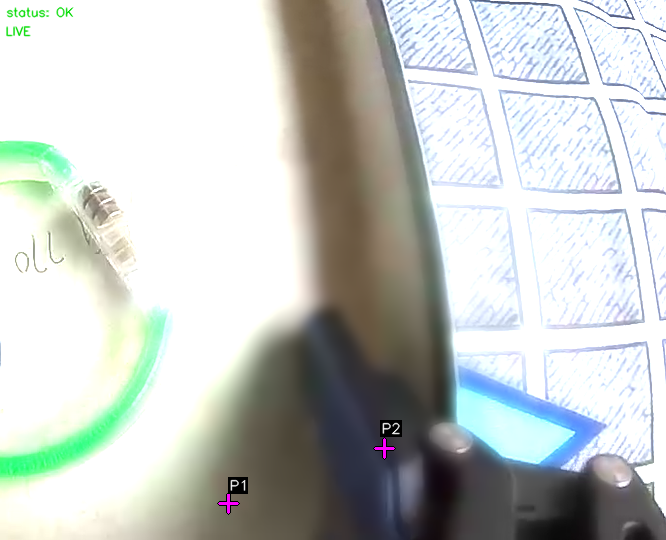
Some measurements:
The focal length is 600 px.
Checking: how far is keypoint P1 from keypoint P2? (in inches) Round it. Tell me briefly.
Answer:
Estimated: 2 in.
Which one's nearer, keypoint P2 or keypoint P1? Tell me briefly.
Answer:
Pretty sure it's keypoint P2.
